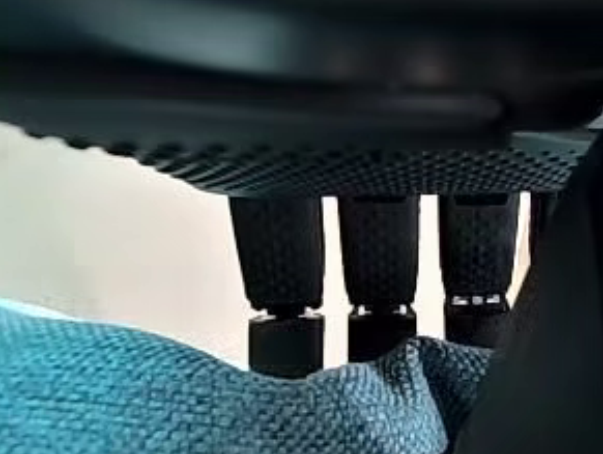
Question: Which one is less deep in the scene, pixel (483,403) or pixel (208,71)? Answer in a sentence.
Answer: Of pixel (208,71) and pixel (483,403), the one nearer the lens is pixel (208,71).

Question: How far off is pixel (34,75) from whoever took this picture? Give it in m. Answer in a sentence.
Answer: From the viewpoint of this photo, pixel (34,75) is 0.081 m away.

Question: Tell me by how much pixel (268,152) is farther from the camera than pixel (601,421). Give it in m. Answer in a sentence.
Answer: The distance from the camera to pixel (268,152) exceeds that to pixel (601,421) by 0.021 m.

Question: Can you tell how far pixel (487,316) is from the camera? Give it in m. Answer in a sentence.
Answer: Pixel (487,316) lies at roughly 0.132 m from the camera.

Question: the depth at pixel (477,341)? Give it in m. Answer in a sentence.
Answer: The camera depth at pixel (477,341) is 0.126 m.

